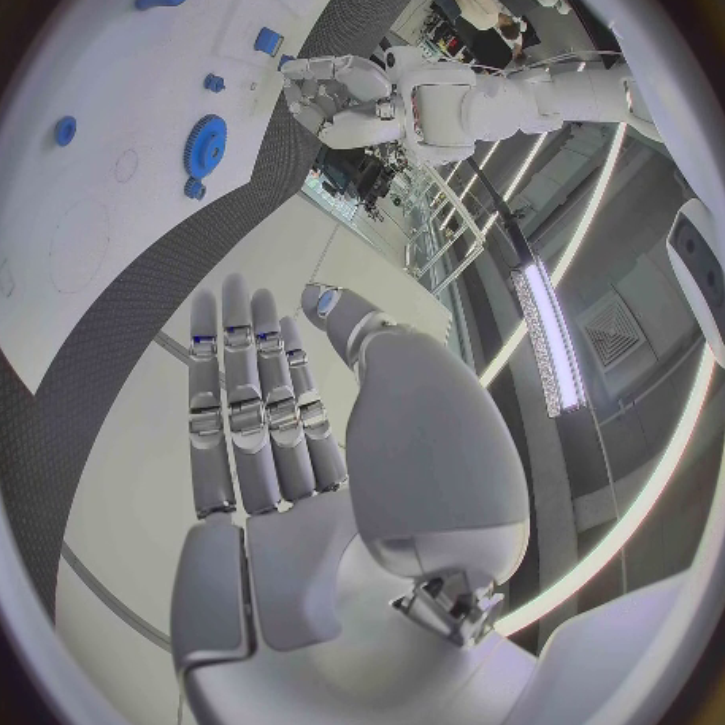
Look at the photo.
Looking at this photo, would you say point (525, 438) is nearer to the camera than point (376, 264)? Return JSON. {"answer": false}
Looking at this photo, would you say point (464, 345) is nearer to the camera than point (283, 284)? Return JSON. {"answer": false}
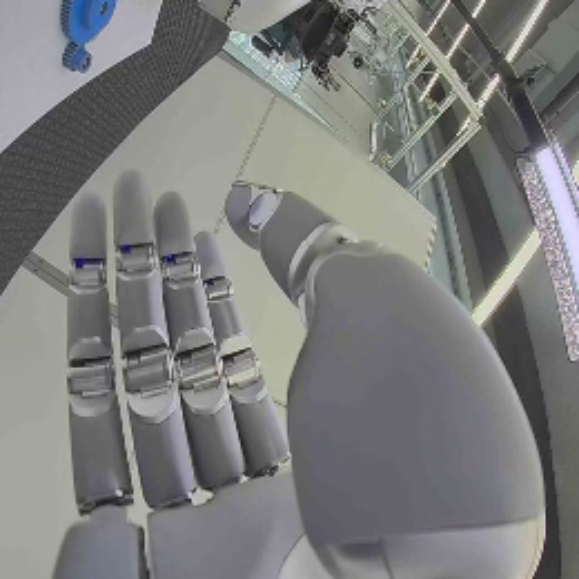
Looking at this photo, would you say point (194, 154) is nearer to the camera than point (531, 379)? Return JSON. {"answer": true}
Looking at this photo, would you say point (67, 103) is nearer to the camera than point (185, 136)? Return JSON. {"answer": true}
